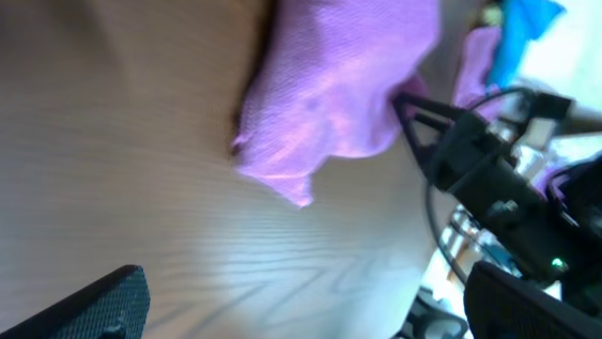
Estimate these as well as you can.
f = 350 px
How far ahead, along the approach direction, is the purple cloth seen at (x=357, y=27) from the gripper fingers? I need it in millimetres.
153 mm.
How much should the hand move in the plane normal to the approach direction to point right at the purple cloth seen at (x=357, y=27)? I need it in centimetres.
3.5 cm to the right and 5.0 cm up.
